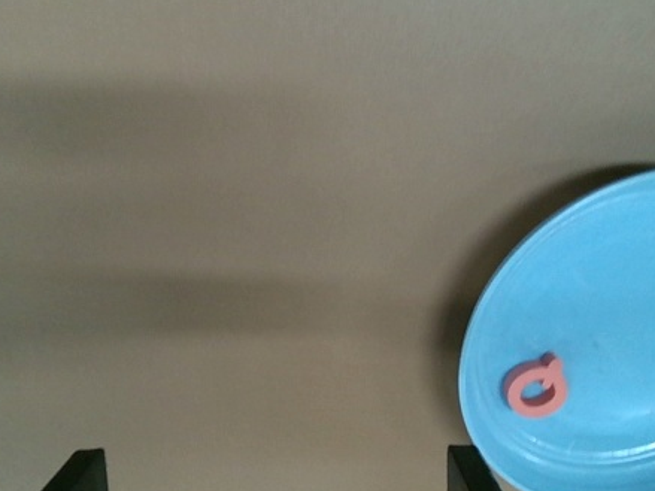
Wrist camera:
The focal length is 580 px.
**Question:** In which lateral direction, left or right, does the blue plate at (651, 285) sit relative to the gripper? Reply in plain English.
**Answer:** To bring the tool in line with the blue plate at (651, 285), nudge it right.

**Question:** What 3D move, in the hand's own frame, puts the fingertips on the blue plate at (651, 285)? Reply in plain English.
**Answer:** Using the gripper's own axes, the move from the fingertips to the blue plate at (651, 285) is 0.185 m to the right, 0.024 m up and 0.133 m forward.

